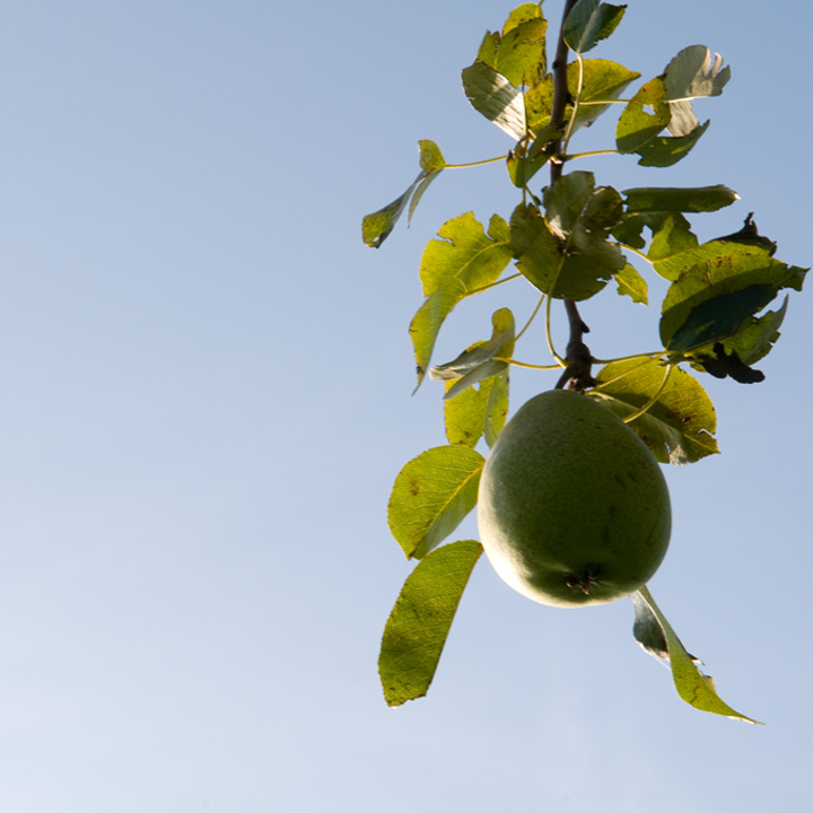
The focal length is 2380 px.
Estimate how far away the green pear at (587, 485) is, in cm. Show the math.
Opposite edges: (570, 390), (570, 607)
Real span ~ 7.5 cm
Apparent span = 607 - 390 = 217 px
Depth = focal length * real span / apparent span = 2380 * 7.5 / 217 = 82.3 cm
